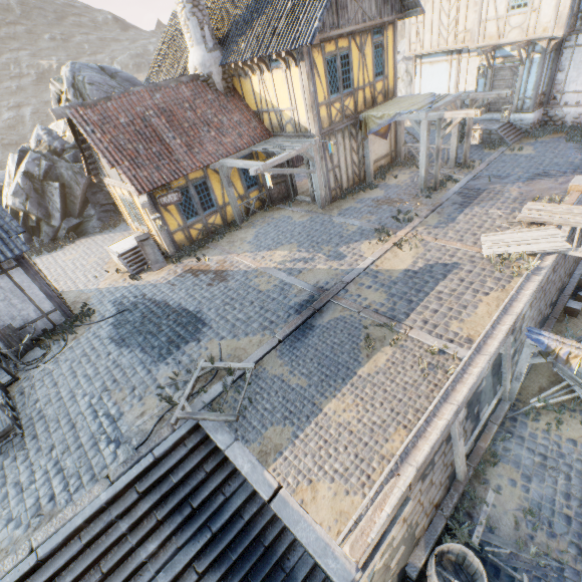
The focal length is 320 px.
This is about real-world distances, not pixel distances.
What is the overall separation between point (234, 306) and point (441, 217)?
26.8 ft

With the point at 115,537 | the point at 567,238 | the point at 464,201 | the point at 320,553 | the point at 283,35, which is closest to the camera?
the point at 320,553

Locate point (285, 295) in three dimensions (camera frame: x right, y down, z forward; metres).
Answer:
(-0.16, 0.15, 10.05)

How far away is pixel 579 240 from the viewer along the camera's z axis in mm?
11624

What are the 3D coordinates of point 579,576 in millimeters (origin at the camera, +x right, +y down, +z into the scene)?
(5777, 5718, 6146)

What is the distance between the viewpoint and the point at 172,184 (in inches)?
501

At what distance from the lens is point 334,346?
7997 mm

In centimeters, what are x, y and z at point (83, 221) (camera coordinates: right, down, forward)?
(-1170, -392, 1856)

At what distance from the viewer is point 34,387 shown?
9.14 m

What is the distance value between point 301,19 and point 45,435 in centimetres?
1427

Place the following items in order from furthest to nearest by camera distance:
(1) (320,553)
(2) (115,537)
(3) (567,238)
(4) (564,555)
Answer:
(3) (567,238), (4) (564,555), (2) (115,537), (1) (320,553)

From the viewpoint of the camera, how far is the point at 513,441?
27.4 feet

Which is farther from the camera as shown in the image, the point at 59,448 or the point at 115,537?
the point at 59,448

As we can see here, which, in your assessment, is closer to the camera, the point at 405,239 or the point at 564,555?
the point at 564,555

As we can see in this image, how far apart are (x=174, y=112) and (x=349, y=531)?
14.8 meters

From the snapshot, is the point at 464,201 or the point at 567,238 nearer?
the point at 567,238

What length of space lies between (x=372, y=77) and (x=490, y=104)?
7775mm

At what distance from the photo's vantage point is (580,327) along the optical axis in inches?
418

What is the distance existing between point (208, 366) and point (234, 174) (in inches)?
374

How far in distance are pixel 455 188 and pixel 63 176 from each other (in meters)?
19.8

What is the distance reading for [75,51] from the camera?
69772 millimetres

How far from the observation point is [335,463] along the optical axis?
578 centimetres

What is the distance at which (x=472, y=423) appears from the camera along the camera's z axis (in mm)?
7596
